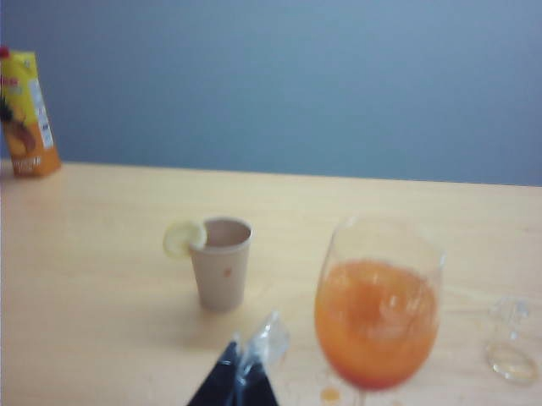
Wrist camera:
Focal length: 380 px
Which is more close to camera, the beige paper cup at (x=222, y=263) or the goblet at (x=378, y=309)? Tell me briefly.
The goblet, by the look of it.
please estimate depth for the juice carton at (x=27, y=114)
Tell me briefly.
Looks like 73.6 cm.
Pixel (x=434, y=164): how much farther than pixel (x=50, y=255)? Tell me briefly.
Approximately 35.3 cm.
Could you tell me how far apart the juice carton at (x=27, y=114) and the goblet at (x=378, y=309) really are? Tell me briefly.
It comes to 77.6 cm.
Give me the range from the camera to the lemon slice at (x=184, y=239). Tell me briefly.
I'd estimate 41.5 cm.
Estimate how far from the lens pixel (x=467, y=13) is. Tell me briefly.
It's 76.6 cm away.
